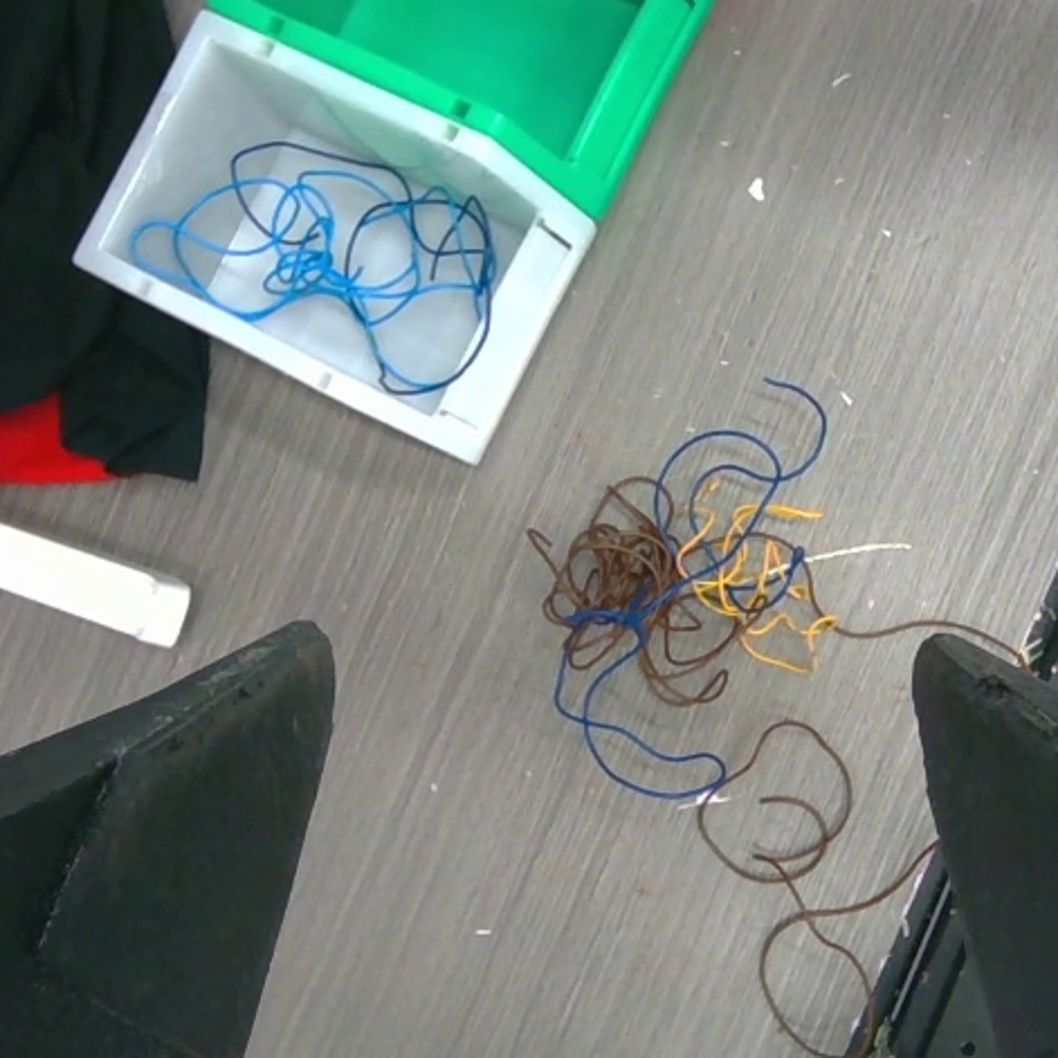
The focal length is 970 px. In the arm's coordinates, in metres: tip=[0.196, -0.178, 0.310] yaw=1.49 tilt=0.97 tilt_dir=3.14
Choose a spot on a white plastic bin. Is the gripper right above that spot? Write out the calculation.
White plastic bin: pixel (248, 93)
Going straight down, the gripper lands at: (709, 626)
Gap right in the picture ≈ -0.199 m
Gap up in the picture ≈ 0.238 m
Picture right, in the arm's axes = (cos(yaw), sin(yaw)) = (cos(1.49), sin(1.49)) = (0.081, 0.997)
Picture up, in the arm's axes = (-sin(yaw), cos(yaw)) = (-0.997, 0.081)
Move = gap right × picture right + gap up × picture up = -0.199 × (0.081, 0.997) + 0.238 × (-0.997, 0.081) = (-0.253, -0.179) m
New position = tip + move = (0.196, -0.178) + (-0.253, -0.179) = (-0.057, -0.357) m
Length of the move = √((-0.253)² + (-0.179)²) = 0.310 m
Lined up (within 0.02 m)? 0.310 ≥ 0.02, so no
